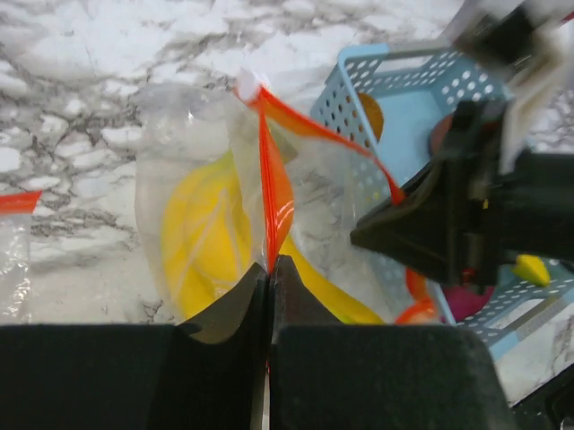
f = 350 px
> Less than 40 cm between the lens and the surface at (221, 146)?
yes
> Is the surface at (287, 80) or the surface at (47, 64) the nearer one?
the surface at (47, 64)
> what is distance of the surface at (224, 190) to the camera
30.1 cm
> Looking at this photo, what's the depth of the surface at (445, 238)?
20.7 cm
